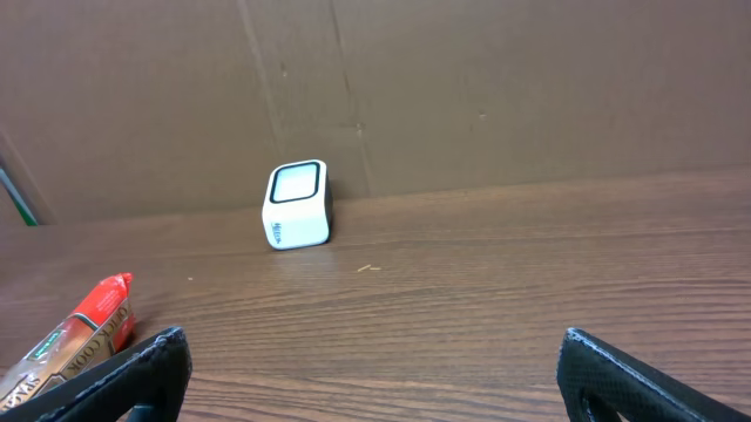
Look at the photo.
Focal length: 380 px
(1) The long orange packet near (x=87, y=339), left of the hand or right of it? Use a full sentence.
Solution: Relative to my fingers, the long orange packet near (x=87, y=339) is on my left.
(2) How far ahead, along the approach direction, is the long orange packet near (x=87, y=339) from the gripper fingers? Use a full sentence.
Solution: Measured along the approach axis, the fingertips are short of the long orange packet near (x=87, y=339) by 0.20 m.
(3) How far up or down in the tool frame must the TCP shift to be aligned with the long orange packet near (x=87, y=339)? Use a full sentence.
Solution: The up/down offset of the long orange packet near (x=87, y=339) from the tool axis, in the gripper's frame, is 0.19 m down.
